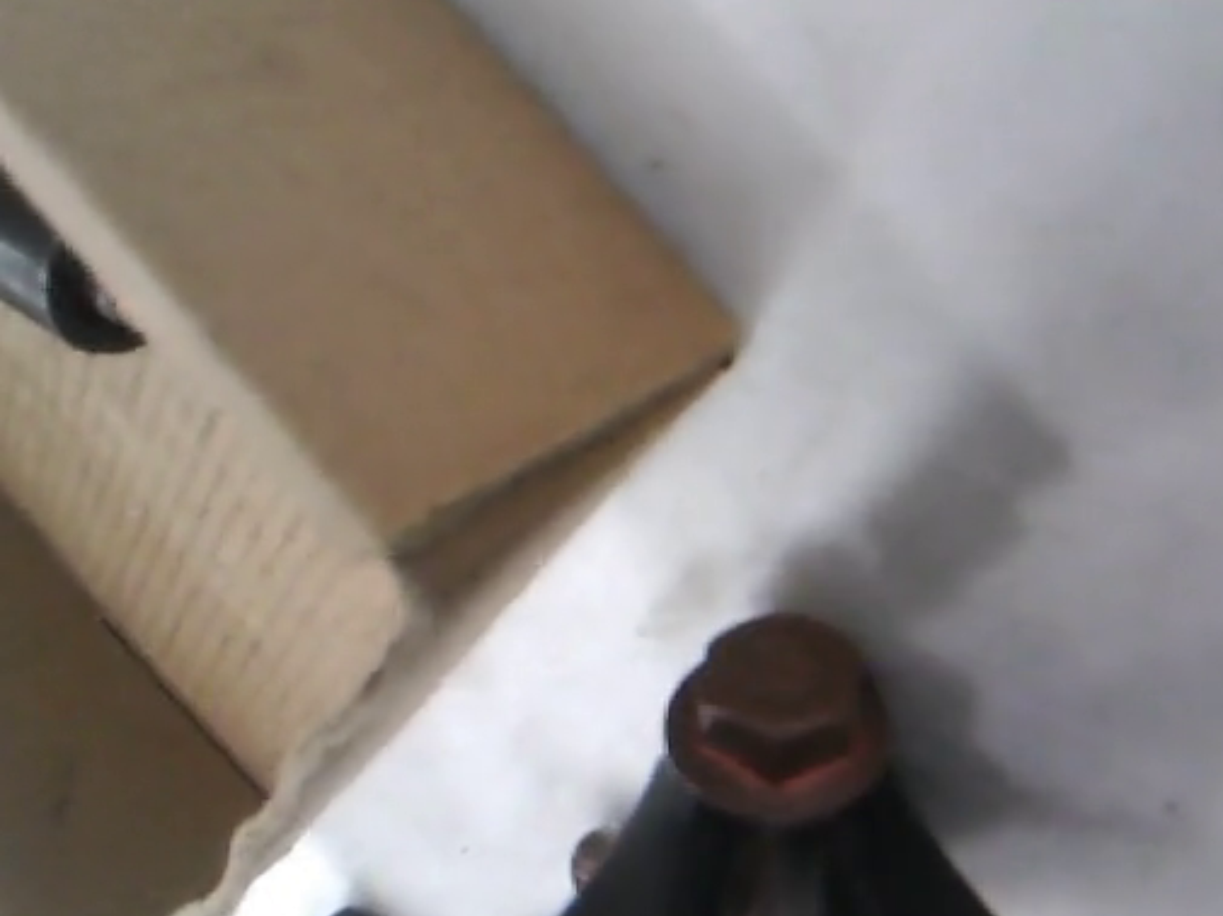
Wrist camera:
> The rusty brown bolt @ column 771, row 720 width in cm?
The rusty brown bolt @ column 771, row 720: about 1.9 cm.
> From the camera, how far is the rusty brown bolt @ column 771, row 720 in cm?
10.0 cm from the camera.
